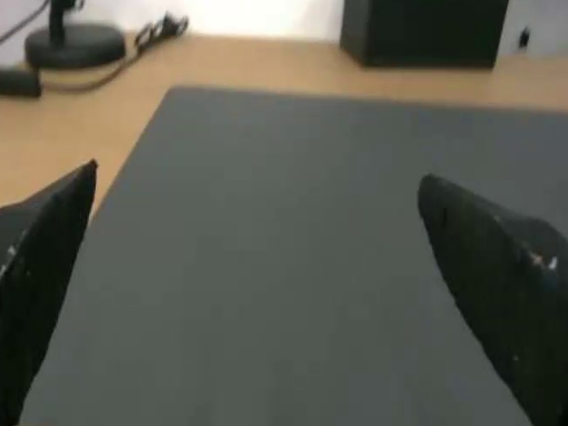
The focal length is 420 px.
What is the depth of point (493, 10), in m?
0.590
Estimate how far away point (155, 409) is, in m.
0.196
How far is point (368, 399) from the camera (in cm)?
20.2
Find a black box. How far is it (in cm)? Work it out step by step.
Location: (419, 19)
Edges: (343, 16), (501, 27)
Size in the image = √((501 - 343)² + (27 - 16)²) = 158 px
Actual size ≈ 22.4 cm
Depth = focal length × actual size / size in the image = 420 × 22.4 / 158 = 59.5 cm
